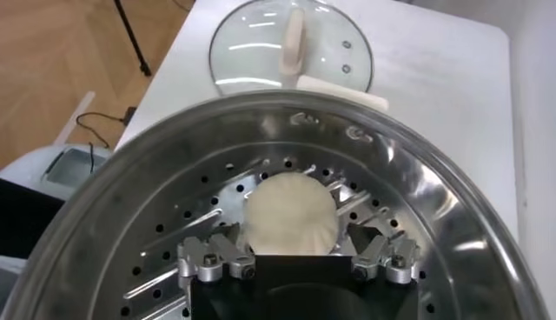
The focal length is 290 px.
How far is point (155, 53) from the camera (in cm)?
143.4
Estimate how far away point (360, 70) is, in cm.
46.9
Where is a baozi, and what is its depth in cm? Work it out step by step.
Pixel: (289, 215)
Opposite edges: (244, 213), (337, 213)
Span in pixels = 337 − 244 = 93 px
Actual span ≈ 7.1 cm
Distance = focal length × actual span / span in pixels = 290 × 7.1 / 93 = 22.1 cm
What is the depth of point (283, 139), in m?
0.261
